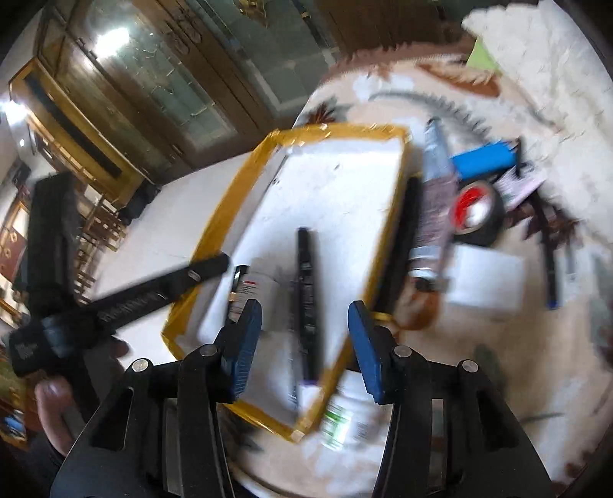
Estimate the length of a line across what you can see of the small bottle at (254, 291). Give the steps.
Physical size ≈ 3.5 cm
Endpoints: (237, 287), (276, 298)
Size in pixels = √((276 - 237)² + (298 - 287)²) = 41 px
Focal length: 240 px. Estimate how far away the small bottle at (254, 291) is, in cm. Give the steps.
Distance from the camera = focal length · physical size / size in pixels = 240 · 3.5 / 41 = 20.5 cm
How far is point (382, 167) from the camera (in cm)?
23.6
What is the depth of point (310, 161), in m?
0.293
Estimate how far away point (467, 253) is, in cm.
16.0
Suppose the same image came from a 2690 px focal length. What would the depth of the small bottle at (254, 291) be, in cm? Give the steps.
Distance from the camera = focal length · physical size / size in pixels = 2690 · 3.5 / 41 = 229.6 cm
